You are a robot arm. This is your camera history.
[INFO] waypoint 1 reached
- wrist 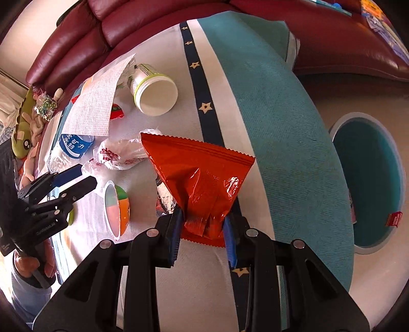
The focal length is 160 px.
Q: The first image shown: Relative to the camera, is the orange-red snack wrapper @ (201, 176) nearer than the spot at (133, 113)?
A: yep
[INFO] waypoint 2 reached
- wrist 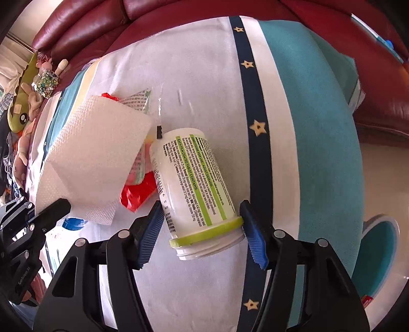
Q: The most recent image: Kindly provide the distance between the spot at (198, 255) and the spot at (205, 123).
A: 120mm
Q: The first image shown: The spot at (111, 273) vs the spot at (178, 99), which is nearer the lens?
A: the spot at (111, 273)
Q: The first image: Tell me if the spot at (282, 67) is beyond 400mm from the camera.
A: nope
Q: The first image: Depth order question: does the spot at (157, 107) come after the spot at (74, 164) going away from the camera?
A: nope
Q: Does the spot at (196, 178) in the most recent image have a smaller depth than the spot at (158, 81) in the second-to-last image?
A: yep
